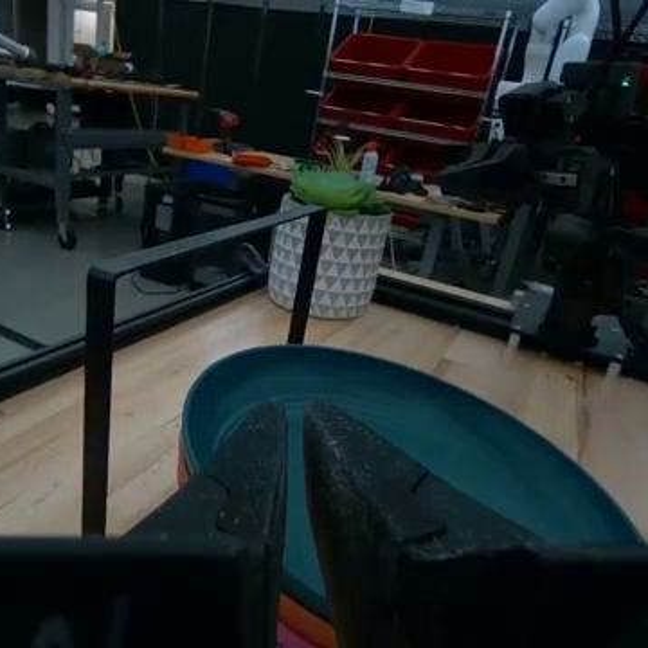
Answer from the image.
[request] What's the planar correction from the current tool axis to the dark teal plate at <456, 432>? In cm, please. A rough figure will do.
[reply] Move 10 centimetres to the right and 10 centimetres down.
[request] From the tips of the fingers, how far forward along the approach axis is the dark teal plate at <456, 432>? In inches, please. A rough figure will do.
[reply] Close to 7 inches.
